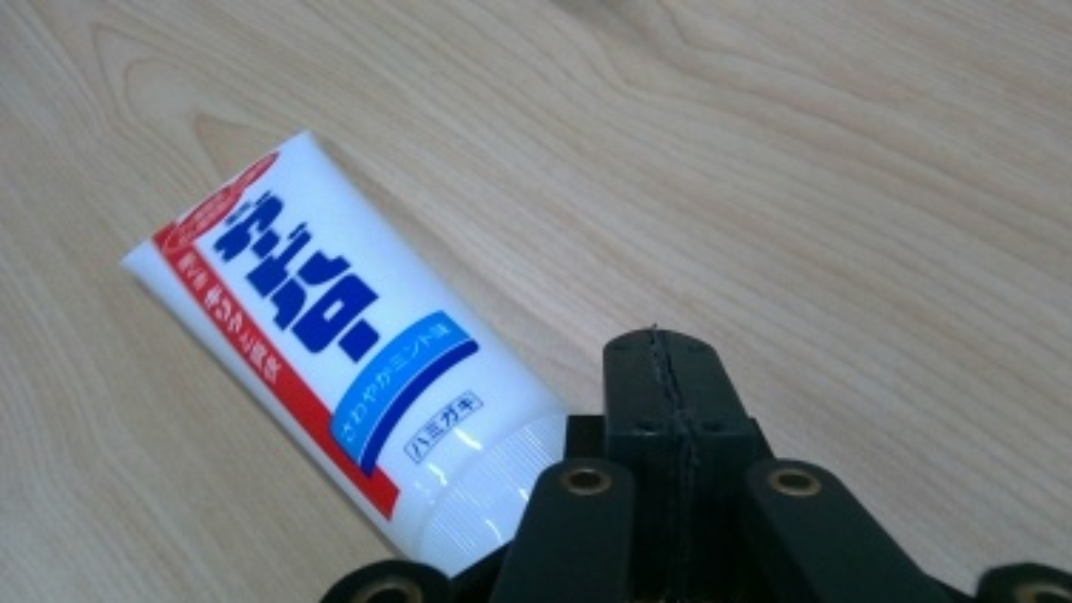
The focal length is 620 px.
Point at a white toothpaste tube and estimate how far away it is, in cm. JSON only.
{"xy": [282, 268], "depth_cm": 14.0}
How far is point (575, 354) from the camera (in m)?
0.150
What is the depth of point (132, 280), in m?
0.170
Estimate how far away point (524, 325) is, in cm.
15.5
